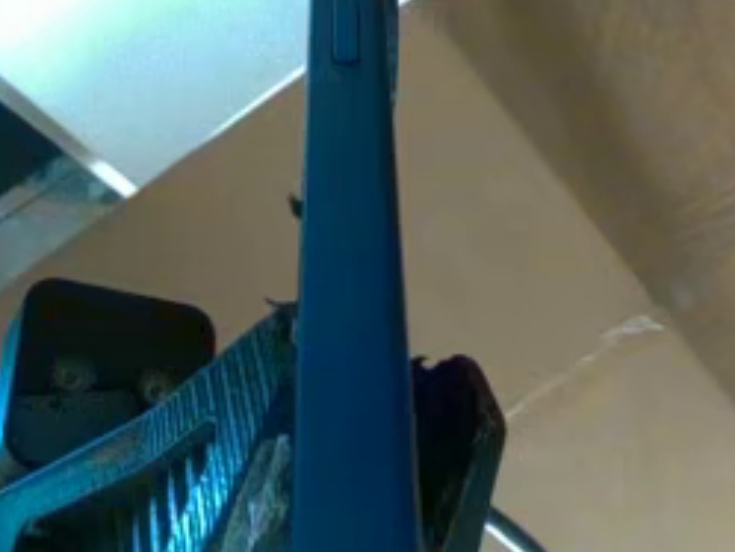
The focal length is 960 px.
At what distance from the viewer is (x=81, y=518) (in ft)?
0.470

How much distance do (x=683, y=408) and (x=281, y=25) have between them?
0.516m

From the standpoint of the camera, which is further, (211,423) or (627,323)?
(627,323)

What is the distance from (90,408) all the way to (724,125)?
44.7cm

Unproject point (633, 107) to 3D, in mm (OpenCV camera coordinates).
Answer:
(182, -115, 650)

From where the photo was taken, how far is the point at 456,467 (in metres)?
0.119

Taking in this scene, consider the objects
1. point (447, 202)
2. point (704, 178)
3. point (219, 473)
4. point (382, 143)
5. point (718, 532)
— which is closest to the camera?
point (382, 143)

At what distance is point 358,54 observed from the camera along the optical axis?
0.104 meters

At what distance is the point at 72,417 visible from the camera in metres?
0.199

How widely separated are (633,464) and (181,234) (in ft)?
1.591

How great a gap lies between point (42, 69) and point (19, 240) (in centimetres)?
28.5

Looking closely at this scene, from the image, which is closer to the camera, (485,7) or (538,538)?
(485,7)

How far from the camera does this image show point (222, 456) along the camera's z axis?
4.72 inches

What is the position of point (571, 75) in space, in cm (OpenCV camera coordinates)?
(15.5, -15.2, 71.9)

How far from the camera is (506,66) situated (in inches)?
33.95

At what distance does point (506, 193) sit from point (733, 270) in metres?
0.293

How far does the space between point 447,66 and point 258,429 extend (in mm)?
874

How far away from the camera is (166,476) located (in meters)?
0.131

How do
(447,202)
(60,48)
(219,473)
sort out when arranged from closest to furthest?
(219,473), (60,48), (447,202)

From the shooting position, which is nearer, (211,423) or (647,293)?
(211,423)

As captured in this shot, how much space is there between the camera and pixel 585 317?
896 millimetres

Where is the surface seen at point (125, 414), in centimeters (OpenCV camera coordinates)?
(-5.1, 2.9, 20.4)

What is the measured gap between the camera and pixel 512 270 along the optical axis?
2.996ft
